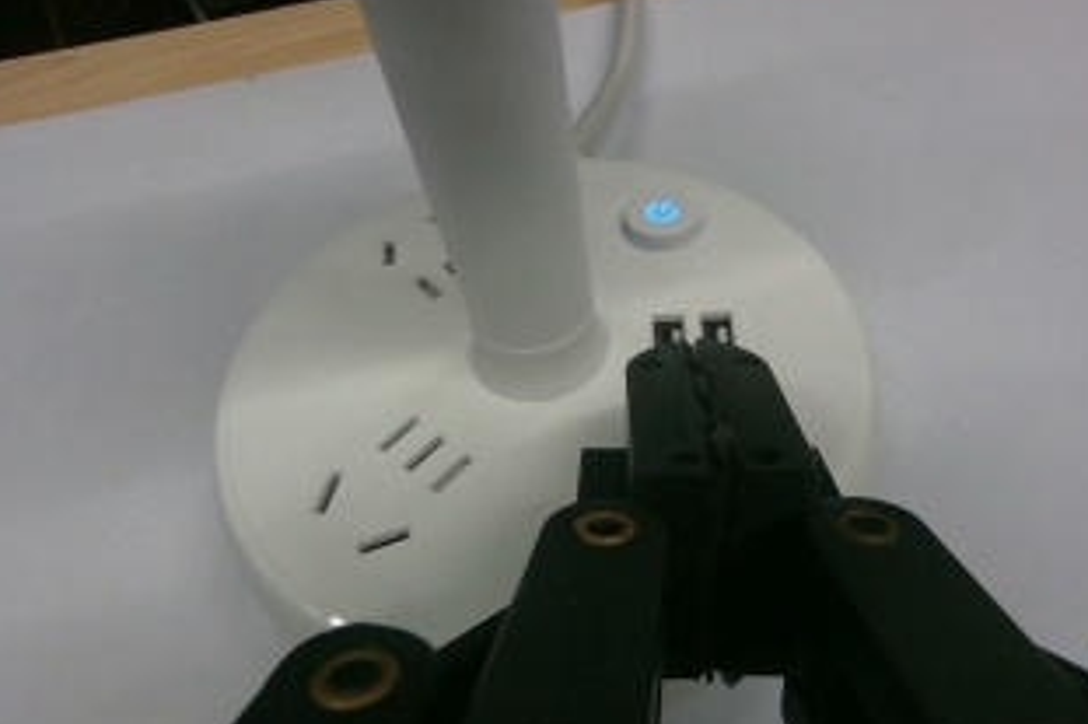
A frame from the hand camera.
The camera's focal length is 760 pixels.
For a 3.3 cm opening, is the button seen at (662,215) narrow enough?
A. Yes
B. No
A
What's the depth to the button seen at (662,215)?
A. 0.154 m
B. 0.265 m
A
